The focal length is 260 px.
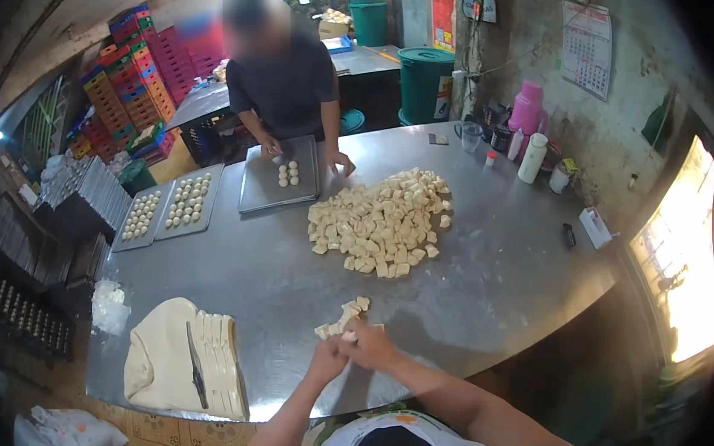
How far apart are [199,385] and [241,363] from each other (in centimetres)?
15.7

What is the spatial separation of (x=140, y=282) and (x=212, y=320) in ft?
1.602

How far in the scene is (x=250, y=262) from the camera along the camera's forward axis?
2.915ft

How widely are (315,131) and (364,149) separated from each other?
0.827ft

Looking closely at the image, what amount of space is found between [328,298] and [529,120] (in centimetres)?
117.3

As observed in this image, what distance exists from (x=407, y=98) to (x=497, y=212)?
1.187 meters

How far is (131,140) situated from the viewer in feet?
9.880

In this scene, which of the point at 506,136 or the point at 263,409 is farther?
the point at 506,136

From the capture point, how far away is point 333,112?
108.6 cm

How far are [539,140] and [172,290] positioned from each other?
164.5 cm

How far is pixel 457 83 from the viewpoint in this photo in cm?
132.1

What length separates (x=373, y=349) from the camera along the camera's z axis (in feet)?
1.568

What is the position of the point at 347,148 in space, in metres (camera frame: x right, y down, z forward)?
(-0.042, -0.352, 1.207)

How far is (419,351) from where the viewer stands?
0.677m

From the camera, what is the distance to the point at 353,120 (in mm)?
1927

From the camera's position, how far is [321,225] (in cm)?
91.6

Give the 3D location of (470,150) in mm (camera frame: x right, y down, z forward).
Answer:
(579, -362, 1197)

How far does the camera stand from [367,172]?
1130 mm

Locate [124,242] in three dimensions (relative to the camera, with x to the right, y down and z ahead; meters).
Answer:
(-1.202, 0.100, 0.961)
